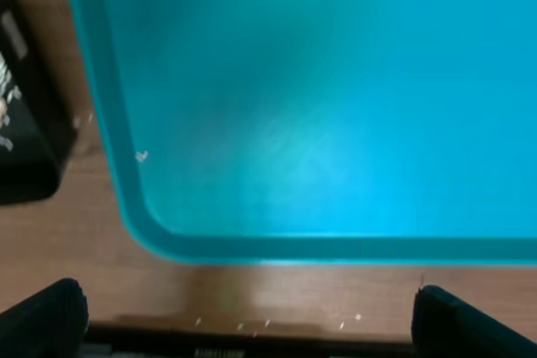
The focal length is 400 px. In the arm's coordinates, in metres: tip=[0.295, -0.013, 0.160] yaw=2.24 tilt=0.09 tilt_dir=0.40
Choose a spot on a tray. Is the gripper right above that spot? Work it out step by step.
Tray: at (366, 93)
Going straight down, the gripper lands at: (256, 74)
Offset right in the image: about 0.068 m
Offset up in the image: about -0.011 m
Image right, in the arm's axes = (cos(yaw), sin(yaw)) = (cos(2.24), sin(2.24)) = (-0.620, 0.784)
Image up, in the arm's axes = (-sin(yaw), cos(yaw)) = (-0.784, -0.620)
Move = offset right * image right + offset up * image up = 0.068 * (-0.620, 0.784) + (-0.011) * (-0.784, -0.620) = (-0.034, 0.060) m
Goal = tip + move = (0.295, -0.013) + (-0.034, 0.060) = (0.261, 0.047) m
Distance to move = sqrt((-0.034)^2 + 0.060^2) = 0.069 m
Lined up (within 0.02 m)? 0.069 >= 0.02, so no
